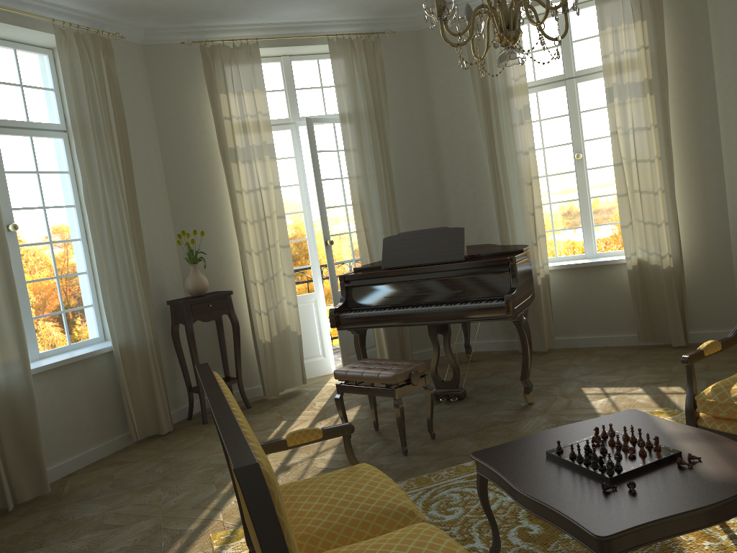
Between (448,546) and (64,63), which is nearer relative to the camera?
(448,546)

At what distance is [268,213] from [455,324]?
239cm

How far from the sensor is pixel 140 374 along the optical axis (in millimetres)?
5368

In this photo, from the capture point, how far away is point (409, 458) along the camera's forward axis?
13.7 feet

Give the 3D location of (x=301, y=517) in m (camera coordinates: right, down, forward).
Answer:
(-0.24, 0.84, 2.23)

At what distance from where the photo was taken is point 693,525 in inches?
81.4

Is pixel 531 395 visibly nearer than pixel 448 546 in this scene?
No

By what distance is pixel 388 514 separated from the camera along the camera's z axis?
7.20 ft

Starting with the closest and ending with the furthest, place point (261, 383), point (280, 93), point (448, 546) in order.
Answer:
point (448, 546) < point (261, 383) < point (280, 93)

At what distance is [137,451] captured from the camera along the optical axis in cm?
518

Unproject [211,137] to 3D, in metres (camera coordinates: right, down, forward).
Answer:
(-1.51, -1.34, 6.16)

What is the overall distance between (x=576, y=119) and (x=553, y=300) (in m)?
1.85

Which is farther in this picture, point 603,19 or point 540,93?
point 540,93

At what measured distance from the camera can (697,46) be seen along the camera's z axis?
18.6 ft

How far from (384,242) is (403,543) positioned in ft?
11.6

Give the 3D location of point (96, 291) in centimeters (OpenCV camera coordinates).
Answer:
(-238, 13, 560)

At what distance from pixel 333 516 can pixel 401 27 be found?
567 centimetres

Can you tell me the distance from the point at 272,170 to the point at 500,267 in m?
2.56

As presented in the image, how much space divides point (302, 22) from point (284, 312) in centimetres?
286

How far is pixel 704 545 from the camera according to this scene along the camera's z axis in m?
2.69

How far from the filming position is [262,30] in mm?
6213

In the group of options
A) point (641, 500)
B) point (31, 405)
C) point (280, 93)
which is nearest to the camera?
point (641, 500)

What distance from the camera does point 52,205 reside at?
5.31 m
